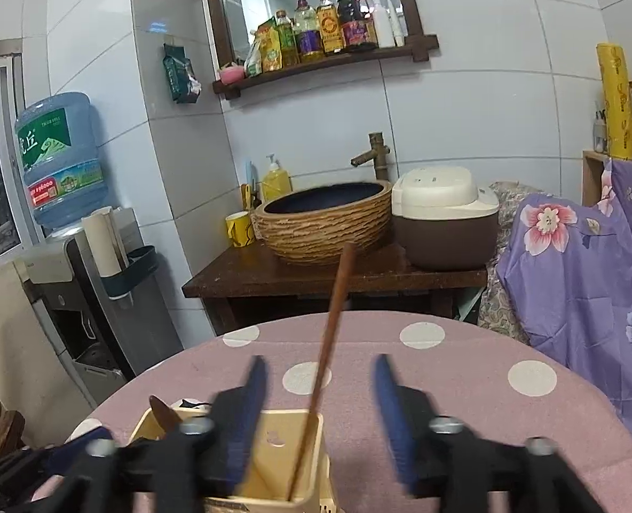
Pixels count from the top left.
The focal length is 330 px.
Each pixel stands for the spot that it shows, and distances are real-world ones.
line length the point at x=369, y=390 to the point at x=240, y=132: 103.3 cm
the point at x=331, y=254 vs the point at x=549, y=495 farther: the point at x=331, y=254
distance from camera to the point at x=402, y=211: 64.2 cm
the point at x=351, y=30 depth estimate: 79.6 cm
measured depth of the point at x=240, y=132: 113.5 cm
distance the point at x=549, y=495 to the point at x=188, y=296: 93.9 cm
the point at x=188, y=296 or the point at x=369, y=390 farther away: the point at x=188, y=296
